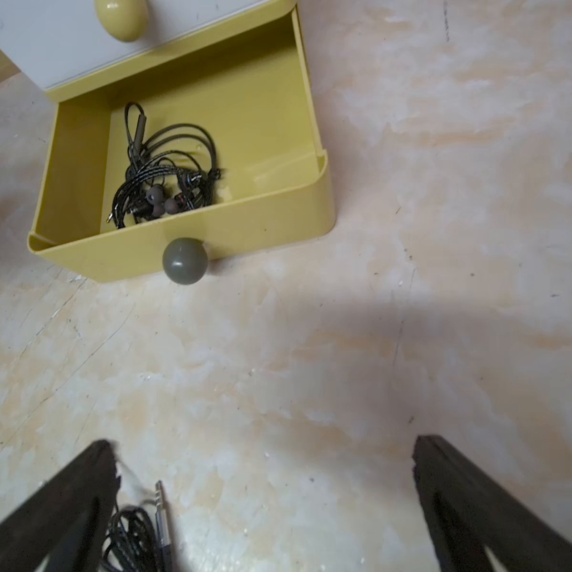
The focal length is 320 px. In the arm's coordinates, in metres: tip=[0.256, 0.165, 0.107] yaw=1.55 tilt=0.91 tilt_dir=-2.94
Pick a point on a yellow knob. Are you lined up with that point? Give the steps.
Yellow knob: pixel (124, 30)
Where the gripper would land if lowered vertically: (312, 450)
Offset right in the image ≈ -0.081 m
Offset up in the image ≈ 0.207 m
Image right, in the arm's axes = (cos(yaw), sin(yaw)) = (cos(1.55), sin(1.55)) = (0.021, 1.000)
Image up, in the arm's axes = (-sin(yaw), cos(yaw)) = (-1.000, 0.021)
Move = offset right × image right + offset up × image up = -0.081 × (0.021, 1.000) + 0.207 × (-1.000, 0.021) = (-0.209, -0.077) m
New position = tip + move = (0.256, 0.165) + (-0.209, -0.077) = (0.047, 0.088) m
Length of the move = √((-0.209)² + (-0.077)²) = 0.223 m
Lined up (within 0.02 m)? 0.223 ≥ 0.02, so no
